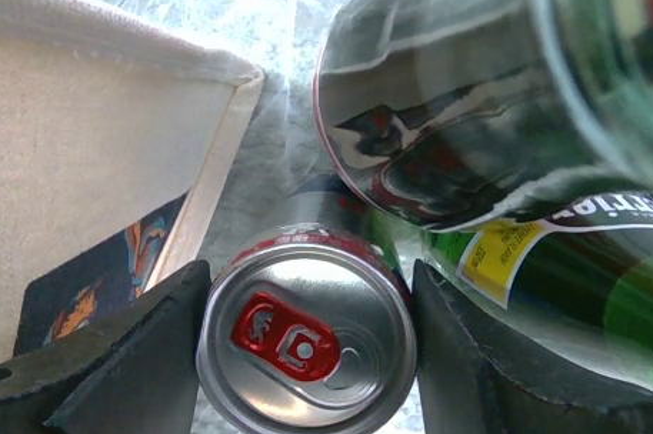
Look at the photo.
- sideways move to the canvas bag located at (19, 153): 44 mm to the left.
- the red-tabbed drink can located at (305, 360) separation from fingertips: 30 mm.
